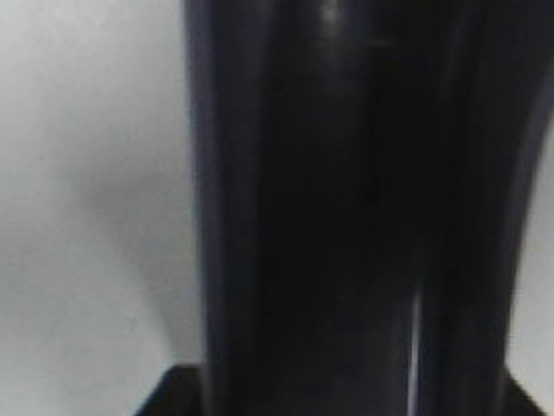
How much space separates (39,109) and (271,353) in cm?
4.2

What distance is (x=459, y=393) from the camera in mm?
112

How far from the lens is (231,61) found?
0.099 meters

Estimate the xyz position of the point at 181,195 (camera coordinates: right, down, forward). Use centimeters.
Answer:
(-1.2, -0.2, 12.8)

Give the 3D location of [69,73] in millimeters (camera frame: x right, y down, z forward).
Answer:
(-25, -16, 121)

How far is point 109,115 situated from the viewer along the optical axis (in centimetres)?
12.3

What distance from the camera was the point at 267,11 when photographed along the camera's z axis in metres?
0.096

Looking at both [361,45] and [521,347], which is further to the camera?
[521,347]

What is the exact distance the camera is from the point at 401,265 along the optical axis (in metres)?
0.106

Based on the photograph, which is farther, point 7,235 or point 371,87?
point 7,235

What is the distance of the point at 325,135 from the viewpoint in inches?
3.97

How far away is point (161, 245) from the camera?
0.131 m

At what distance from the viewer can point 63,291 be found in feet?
0.434

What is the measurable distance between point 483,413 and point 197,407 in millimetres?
30

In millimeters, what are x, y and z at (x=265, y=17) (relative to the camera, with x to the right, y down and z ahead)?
(-1, -19, 96)

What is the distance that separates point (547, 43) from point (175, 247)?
56 mm

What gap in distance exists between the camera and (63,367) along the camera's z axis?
0.449 feet

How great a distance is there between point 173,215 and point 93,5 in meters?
0.029

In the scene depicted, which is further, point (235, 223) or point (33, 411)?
point (33, 411)
